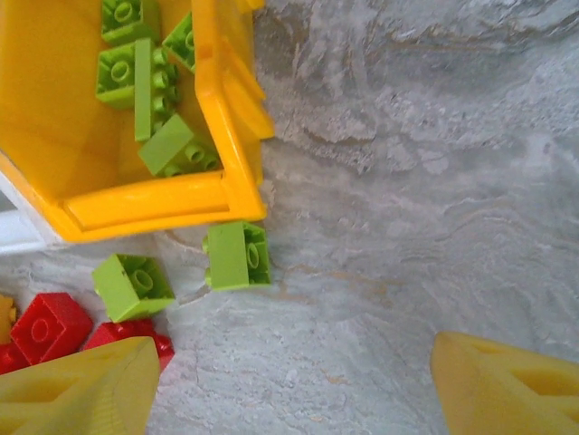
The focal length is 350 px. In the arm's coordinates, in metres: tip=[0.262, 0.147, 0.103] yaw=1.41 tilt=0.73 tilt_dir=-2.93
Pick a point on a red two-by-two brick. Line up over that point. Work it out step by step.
Red two-by-two brick: at (109, 333)
Going straight down, the gripper lands at: (350, 326)
Offset right in the image ~ -0.118 m
Offset up in the image ~ -0.002 m
Image right, in the arm's axes = (cos(yaw), sin(yaw)) = (cos(1.41), sin(1.41)) = (0.160, 0.987)
Image up, in the arm's axes = (-sin(yaw), cos(yaw)) = (-0.987, 0.160)
Move = offset right * image right + offset up * image up = -0.118 * (0.160, 0.987) + (-0.002) * (-0.987, 0.160) = (-0.017, -0.117) m
Goal = tip + move = (0.262, 0.147) + (-0.017, -0.117) = (0.245, 0.030) m
Distance to move = sqrt((-0.017)**2 + (-0.117)**2) = 0.118 m
Lined up before moving (within 0.02 m)? 0.118 >= 0.02, so no
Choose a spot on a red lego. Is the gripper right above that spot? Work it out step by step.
Red lego: at (55, 325)
Going straight down, the gripper lands at: (350, 326)
Offset right in the image ~ -0.166 m
Offset up in the image ~ 0.001 m
Image right, in the arm's axes = (cos(yaw), sin(yaw)) = (cos(1.41), sin(1.41)) = (0.160, 0.987)
Image up, in the arm's axes = (-sin(yaw), cos(yaw)) = (-0.987, 0.160)
Move = offset right * image right + offset up * image up = -0.166 * (0.160, 0.987) + 0.001 * (-0.987, 0.160) = (-0.028, -0.164) m
Goal = tip + move = (0.262, 0.147) + (-0.028, -0.164) = (0.234, -0.017) m
Distance to move = sqrt((-0.028)**2 + (-0.164)**2) = 0.166 m
Lined up (within 0.02 m)? 0.166 >= 0.02, so no
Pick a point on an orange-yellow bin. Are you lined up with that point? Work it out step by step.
Orange-yellow bin: at (69, 149)
Going straight down, the gripper lands at: (350, 326)
Offset right in the image ~ -0.143 m
Offset up in the image ~ 0.097 m
Image right, in the arm's axes = (cos(yaw), sin(yaw)) = (cos(1.41), sin(1.41)) = (0.160, 0.987)
Image up, in the arm's axes = (-sin(yaw), cos(yaw)) = (-0.987, 0.160)
Move = offset right * image right + offset up * image up = -0.143 * (0.160, 0.987) + 0.097 * (-0.987, 0.160) = (-0.119, -0.126) m
Goal = tip + move = (0.262, 0.147) + (-0.119, -0.126) = (0.143, 0.021) m
Distance to move = sqrt((-0.119)**2 + (-0.126)**2) = 0.173 m
Lined up (within 0.02 m)? 0.173 >= 0.02, so no
